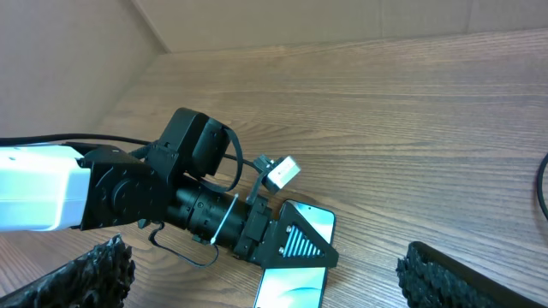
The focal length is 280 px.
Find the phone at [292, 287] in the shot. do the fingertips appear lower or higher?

The fingertips are higher in the shot.

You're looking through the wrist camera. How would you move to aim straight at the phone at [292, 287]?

Slide 0.025 m right and 0.222 m down.

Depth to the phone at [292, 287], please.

Roughly 0.342 m.

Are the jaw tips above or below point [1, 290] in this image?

In the image, the jaw tips are above point [1, 290].

